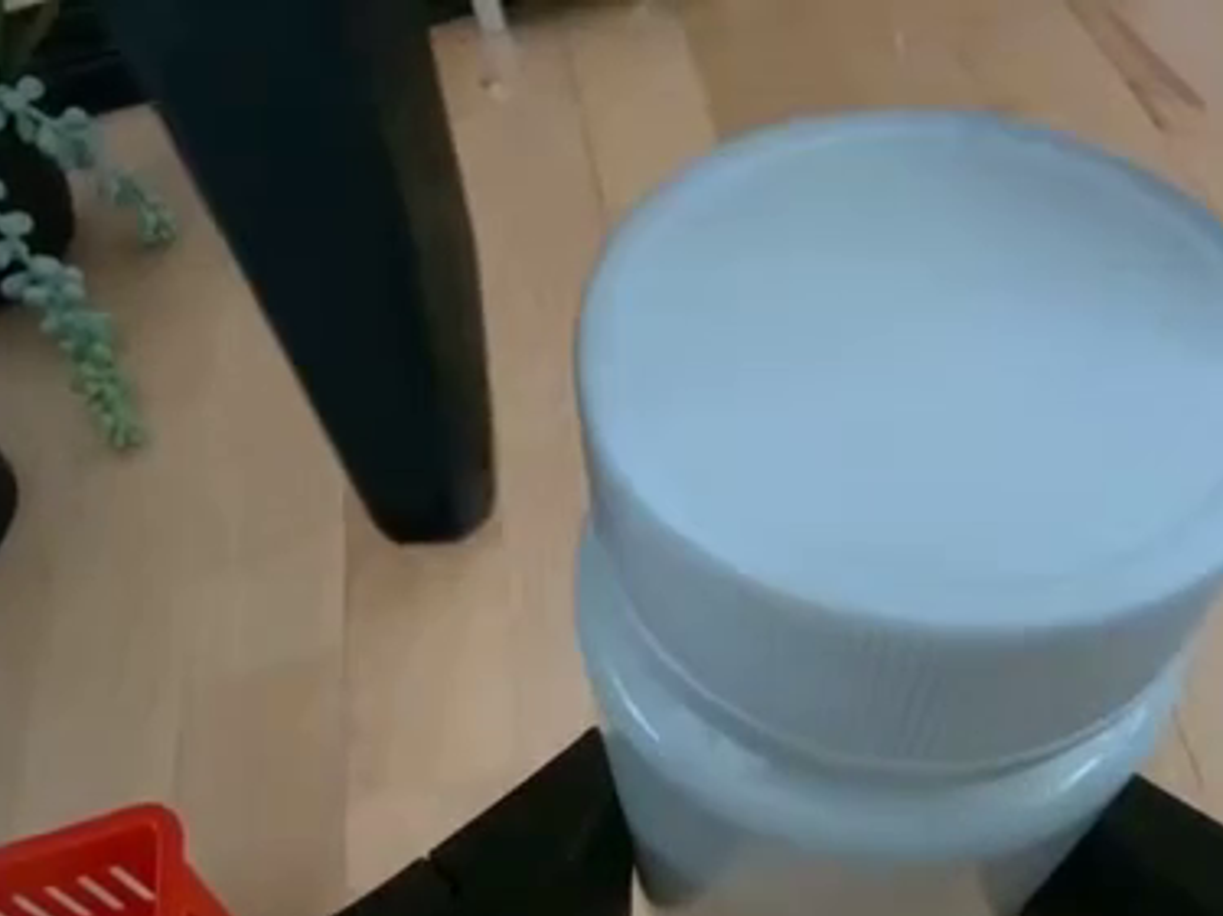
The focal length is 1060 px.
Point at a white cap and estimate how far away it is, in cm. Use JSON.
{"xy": [940, 353], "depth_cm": 5.7}
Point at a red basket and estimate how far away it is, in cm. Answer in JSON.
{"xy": [79, 907], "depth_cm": 22.1}
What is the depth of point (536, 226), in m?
0.37
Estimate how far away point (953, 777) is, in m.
0.06
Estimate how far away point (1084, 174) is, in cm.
6.3
